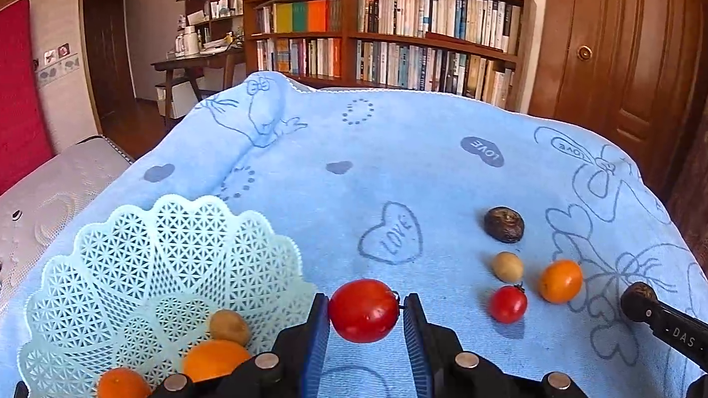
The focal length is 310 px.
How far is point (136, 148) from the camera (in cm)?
220.2
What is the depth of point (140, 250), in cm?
20.5
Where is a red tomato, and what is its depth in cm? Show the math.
Pixel: (363, 310)
Endpoints: (355, 280), (373, 341)
Apparent size = √((373 − 355)² + (341 − 280)²) = 64 px
True size ≈ 2.5 cm
Distance from the camera = focal length × true size ÷ apparent size = 310 × 2.5 ÷ 64 = 12.1 cm
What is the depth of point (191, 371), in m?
0.140
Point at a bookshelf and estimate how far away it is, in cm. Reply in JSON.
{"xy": [349, 36], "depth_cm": 128.3}
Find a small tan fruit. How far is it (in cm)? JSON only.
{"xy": [507, 265], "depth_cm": 23.5}
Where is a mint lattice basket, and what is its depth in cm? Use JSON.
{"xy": [141, 281], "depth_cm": 20.1}
